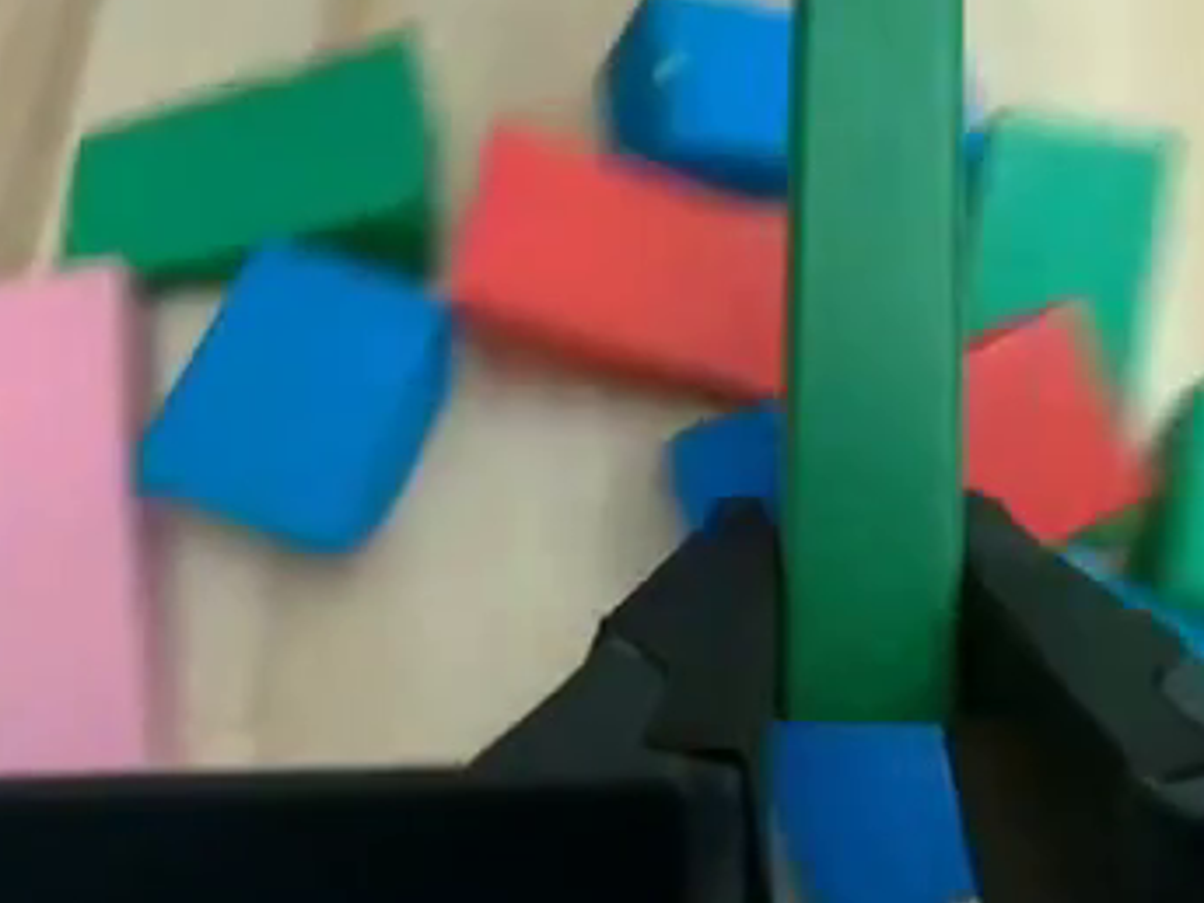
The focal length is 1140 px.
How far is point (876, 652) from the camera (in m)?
0.090
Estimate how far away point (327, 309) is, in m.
0.160
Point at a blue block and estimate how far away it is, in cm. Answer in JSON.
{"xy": [281, 446], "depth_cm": 15.3}
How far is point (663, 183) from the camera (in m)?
0.177
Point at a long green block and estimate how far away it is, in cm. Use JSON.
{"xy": [873, 481], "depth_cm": 9.4}
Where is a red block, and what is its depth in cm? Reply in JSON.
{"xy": [614, 267], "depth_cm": 16.9}
